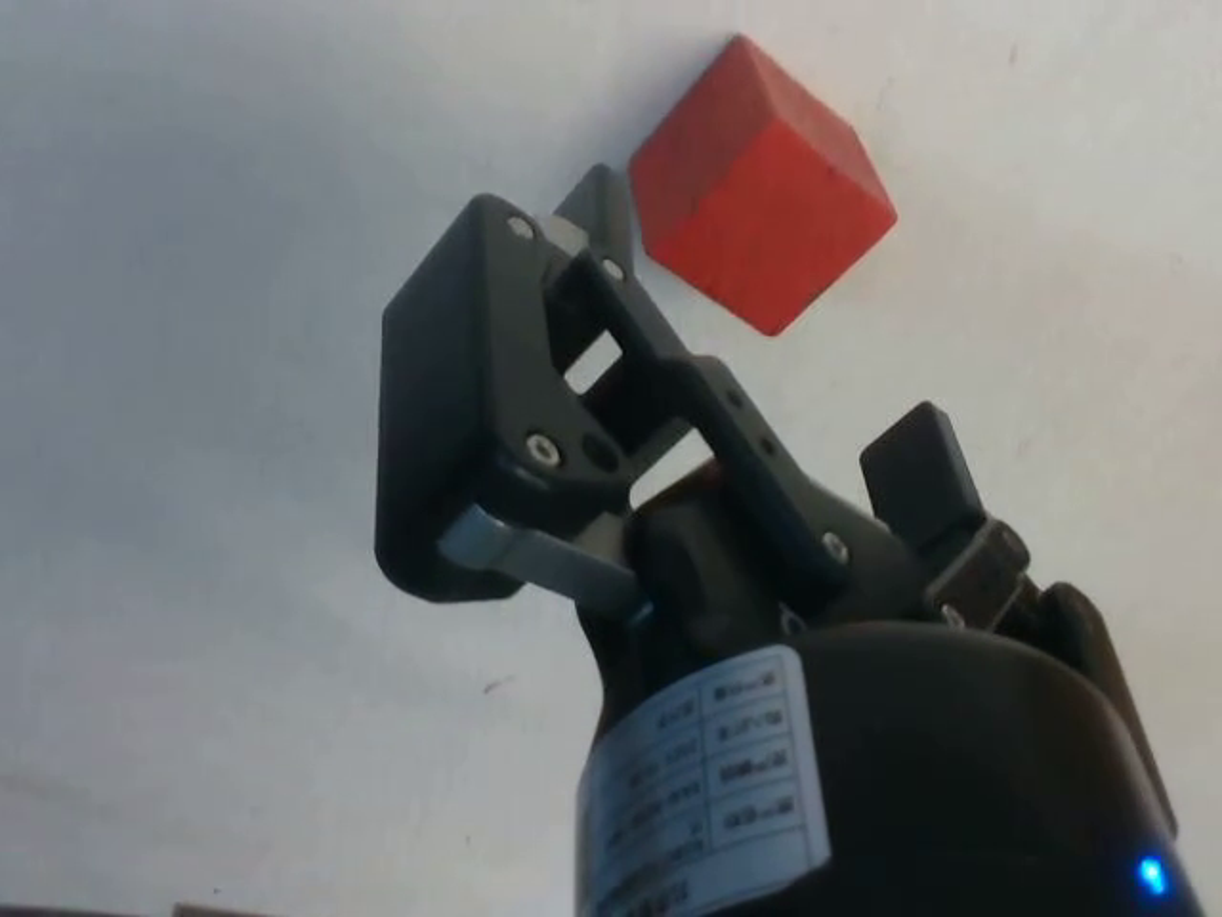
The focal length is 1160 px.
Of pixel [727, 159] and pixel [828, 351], pixel [828, 351] is lower.
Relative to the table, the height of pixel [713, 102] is 2.2 cm.
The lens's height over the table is 31.8 cm.
